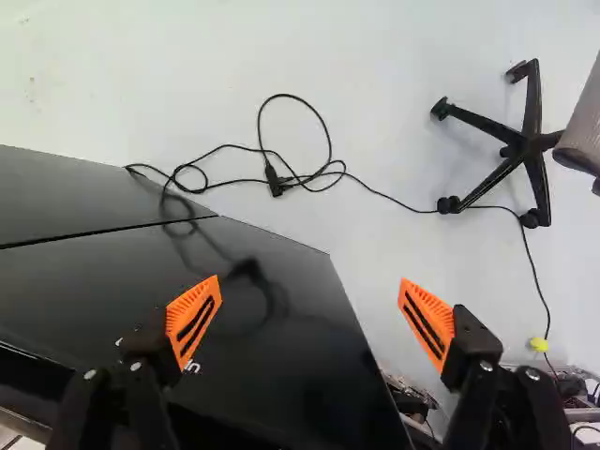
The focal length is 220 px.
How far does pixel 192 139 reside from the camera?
0.88 m

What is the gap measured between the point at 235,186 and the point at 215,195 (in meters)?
0.09

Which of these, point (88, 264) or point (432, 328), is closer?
point (432, 328)

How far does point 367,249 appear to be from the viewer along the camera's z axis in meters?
0.95

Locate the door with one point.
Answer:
(273, 348)

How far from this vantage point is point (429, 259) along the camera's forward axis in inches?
37.84

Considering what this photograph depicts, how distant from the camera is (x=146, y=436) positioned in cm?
7.7

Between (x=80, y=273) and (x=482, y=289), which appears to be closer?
(x=80, y=273)

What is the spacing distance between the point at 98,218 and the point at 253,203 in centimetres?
54.8

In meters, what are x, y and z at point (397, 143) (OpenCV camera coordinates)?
(0.361, -0.366, 0.902)

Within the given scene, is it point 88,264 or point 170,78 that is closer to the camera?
point 88,264

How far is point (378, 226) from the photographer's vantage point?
3.084 ft

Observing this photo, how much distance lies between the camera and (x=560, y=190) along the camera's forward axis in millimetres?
940

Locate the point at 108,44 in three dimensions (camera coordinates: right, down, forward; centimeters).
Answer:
(-77.1, -73.3, 82.4)

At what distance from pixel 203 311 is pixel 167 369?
0.04 meters

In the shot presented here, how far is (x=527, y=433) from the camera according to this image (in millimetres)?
83

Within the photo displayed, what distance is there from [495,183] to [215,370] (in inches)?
40.40

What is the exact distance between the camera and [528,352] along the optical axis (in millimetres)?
1020
